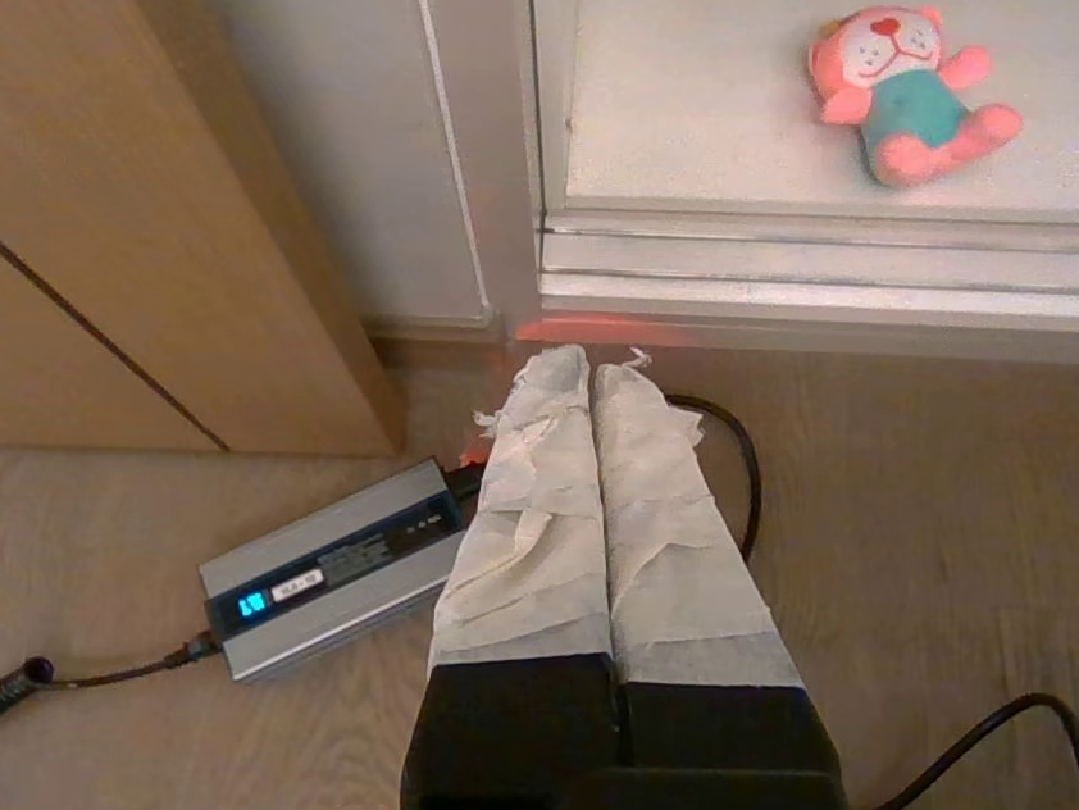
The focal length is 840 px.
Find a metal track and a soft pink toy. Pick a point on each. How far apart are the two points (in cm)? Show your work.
Metal track: at (897, 262), depth ~ 70.4 cm
Soft pink toy: at (904, 91), depth ~ 68.0 cm
Difference in the image plane ~ 13.6 cm
Depth difference = 70.4 - 68.0 = 2.4 cm
Total distance = sqrt(difference in the image plane**2 + depth difference**2) = sqrt(13.6**2 + 2.4**2) = 13.8 cm
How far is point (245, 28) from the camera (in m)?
0.443
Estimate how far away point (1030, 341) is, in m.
0.712
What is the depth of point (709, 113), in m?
0.764
